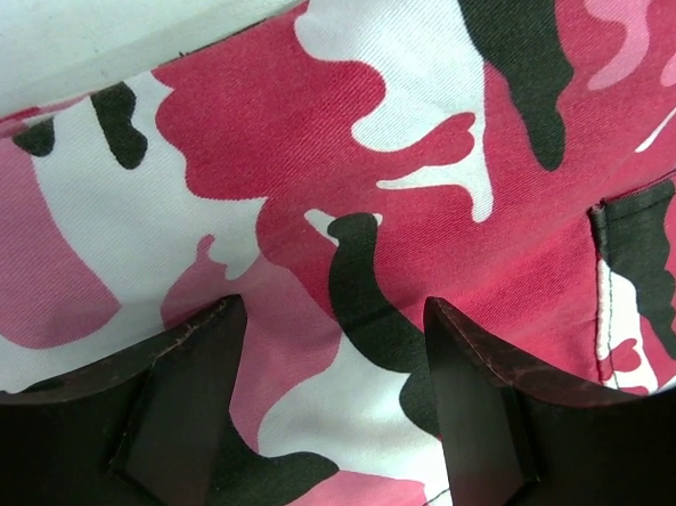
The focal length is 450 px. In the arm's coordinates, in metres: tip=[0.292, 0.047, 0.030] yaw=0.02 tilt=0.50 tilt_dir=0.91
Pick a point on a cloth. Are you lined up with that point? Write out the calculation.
Cloth: at (497, 147)
Where the gripper would land: (331, 307)
Offset right in the image ~ 0.044 m
Offset up in the image ~ 0.054 m
Image right, in the arm's axes = (cos(yaw), sin(yaw)) = (cos(0.02), sin(0.02)) = (1.000, 0.020)
Image up, in the arm's axes = (-sin(yaw), cos(yaw)) = (-0.020, 1.000)
Move = offset right * image right + offset up * image up = 0.044 * (1.000, 0.020) + 0.054 * (-0.020, 1.000) = (0.043, 0.055) m
Goal = tip + move = (0.292, 0.047) + (0.043, 0.055) = (0.335, 0.102) m
Distance to move = sqrt(0.043**2 + 0.055**2) = 0.070 m
Lined up (within 0.02 m)? 0.070 >= 0.02, so no
